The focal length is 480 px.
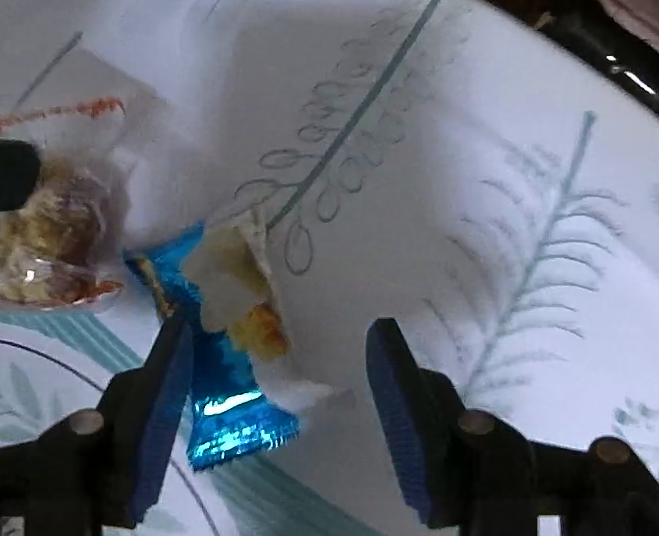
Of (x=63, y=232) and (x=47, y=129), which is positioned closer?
(x=63, y=232)

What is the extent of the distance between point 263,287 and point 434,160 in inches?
3.31

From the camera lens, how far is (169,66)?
18.2 cm

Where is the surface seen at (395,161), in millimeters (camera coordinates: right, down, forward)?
(25, -40, 176)

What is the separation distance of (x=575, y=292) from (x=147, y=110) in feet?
0.61

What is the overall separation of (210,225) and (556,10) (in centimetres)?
65.8

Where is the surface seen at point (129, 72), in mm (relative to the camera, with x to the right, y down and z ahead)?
(-86, -84, 181)

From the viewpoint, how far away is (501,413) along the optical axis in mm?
157

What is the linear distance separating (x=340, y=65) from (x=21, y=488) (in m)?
0.18

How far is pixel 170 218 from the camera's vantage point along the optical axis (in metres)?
0.17

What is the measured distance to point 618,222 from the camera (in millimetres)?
174

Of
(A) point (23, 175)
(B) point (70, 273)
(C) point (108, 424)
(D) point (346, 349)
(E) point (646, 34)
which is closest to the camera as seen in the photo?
(C) point (108, 424)

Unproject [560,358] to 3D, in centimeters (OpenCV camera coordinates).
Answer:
(8.6, 3.6, 16.2)

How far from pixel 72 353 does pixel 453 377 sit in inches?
5.36

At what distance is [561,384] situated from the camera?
0.16 m

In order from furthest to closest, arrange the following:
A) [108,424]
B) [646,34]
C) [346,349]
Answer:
[646,34], [346,349], [108,424]

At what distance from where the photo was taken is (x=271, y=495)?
0.489 ft

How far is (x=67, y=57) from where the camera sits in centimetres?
18.3

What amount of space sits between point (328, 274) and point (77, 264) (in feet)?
0.28

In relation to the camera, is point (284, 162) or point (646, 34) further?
point (646, 34)

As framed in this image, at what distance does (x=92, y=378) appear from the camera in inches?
6.08

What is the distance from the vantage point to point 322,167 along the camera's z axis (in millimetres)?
174

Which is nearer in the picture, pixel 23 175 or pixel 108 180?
pixel 23 175
